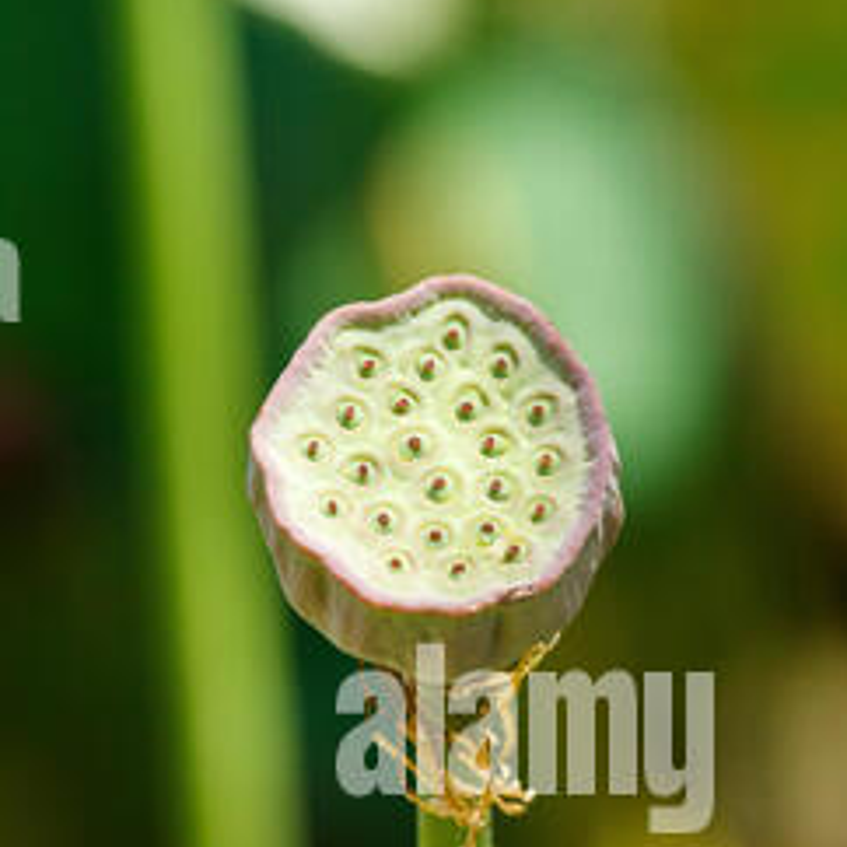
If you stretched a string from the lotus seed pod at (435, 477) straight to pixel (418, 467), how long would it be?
0.5 cm
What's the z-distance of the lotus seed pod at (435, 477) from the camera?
75.5 cm
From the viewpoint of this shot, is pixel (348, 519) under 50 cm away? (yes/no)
No
